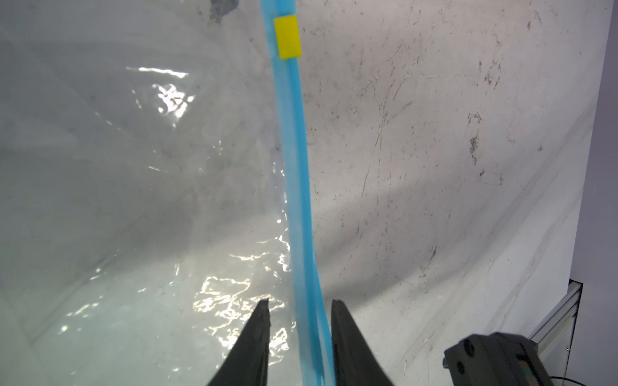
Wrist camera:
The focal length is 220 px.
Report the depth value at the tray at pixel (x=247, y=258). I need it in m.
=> not visible
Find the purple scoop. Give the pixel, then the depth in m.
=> purple scoop not visible
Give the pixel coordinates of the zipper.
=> (x=297, y=166)
